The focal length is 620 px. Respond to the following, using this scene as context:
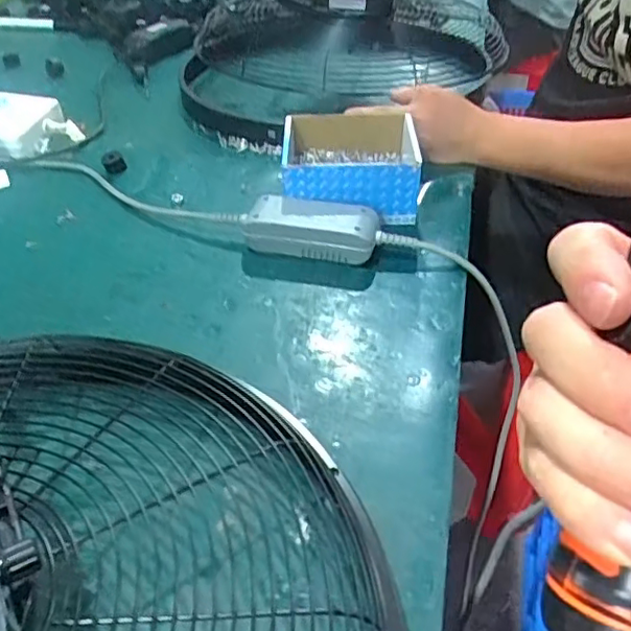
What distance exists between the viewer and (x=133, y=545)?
0.381m

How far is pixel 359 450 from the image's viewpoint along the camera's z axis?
1.414 feet

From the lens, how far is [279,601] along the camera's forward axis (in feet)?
1.167

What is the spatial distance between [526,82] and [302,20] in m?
0.985

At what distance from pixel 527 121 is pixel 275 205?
0.957 feet

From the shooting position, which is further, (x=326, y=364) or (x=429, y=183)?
(x=429, y=183)

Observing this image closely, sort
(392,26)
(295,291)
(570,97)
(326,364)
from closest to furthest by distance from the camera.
1. (326,364)
2. (295,291)
3. (570,97)
4. (392,26)

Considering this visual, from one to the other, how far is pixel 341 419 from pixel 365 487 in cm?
5.8

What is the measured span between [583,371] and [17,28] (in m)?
1.176

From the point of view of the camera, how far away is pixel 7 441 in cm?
39.5

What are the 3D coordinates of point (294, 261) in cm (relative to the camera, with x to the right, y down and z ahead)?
(-2.0, -5.0, 58.4)

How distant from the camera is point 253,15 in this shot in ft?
2.884

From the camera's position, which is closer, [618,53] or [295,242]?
[295,242]

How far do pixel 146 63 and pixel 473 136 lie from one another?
1.727 ft

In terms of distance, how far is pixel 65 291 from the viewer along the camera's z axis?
1.863ft

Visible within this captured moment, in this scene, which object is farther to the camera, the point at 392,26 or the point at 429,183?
the point at 392,26

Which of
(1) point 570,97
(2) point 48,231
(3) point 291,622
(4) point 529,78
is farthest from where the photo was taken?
(4) point 529,78

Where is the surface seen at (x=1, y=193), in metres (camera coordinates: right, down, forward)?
(-0.339, -0.131, 0.674)

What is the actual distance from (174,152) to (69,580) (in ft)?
1.633

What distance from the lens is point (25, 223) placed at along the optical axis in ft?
2.100

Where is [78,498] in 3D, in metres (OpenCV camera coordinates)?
(-0.148, 0.114, 0.390)

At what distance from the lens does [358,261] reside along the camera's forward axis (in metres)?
0.576

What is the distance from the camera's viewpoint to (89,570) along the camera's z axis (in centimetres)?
36.9
